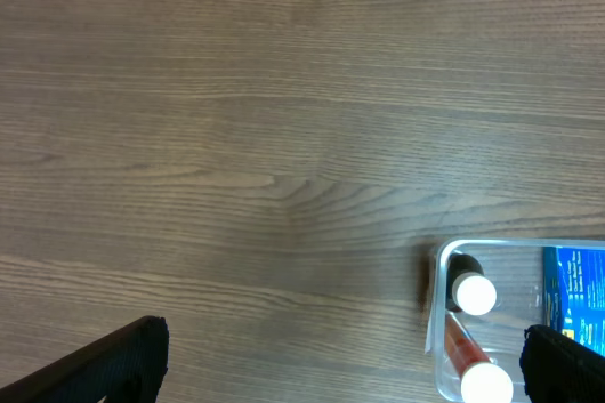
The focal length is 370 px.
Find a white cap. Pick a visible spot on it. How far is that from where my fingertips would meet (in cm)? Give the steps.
Where the fingertips would meet: pixel (340, 338), depth ≈ 9.5 cm
White cap: pixel (485, 378), depth ≈ 25.0 cm
Ahead = object depth - fingertip depth = 25.0 - 9.5 = 15.5 cm
Right of the fingertips ≈ 9.7 cm
Down from the fingertips ≈ 8.2 cm
Distance = √(ahead² + right² + down²) = √(15.5² + 9.7² + 8.2²) = 20.0 cm
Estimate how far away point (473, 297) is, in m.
0.279
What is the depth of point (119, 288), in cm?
40.9
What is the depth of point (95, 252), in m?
0.412
